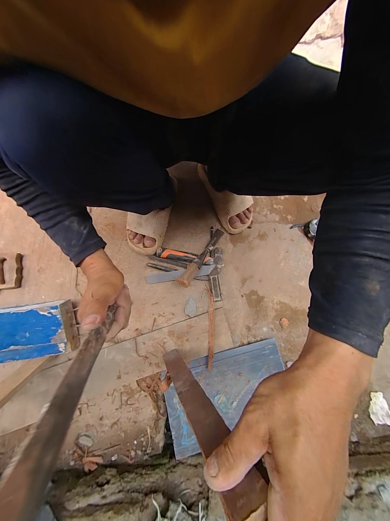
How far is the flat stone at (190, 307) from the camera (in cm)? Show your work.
Edges: (190, 298), (190, 317)
Actual size ~ 5.6 cm
Apparent size = 317 - 298 = 19 px
Focal length ~ 180 px
Distance = focal length * actual size / apparent size = 180 * 5.6 / 19 = 53.1 cm
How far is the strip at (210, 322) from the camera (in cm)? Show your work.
Edges: (209, 286), (210, 369)
Actual size ~ 23.7 cm
Apparent size = sqrt((210 - 209)**2 + (369 - 286)**2) = 83 px
Distance = focal length * actual size / apparent size = 180 * 23.7 / 83 = 51.4 cm
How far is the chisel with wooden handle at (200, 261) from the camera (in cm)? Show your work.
Edges: (223, 231), (180, 284)
Actual size ~ 20.7 cm
Apparent size = sqrt((223 - 180)**2 + (284 - 231)**2) = 68 px
Distance = focal length * actual size / apparent size = 180 * 20.7 / 68 = 54.8 cm
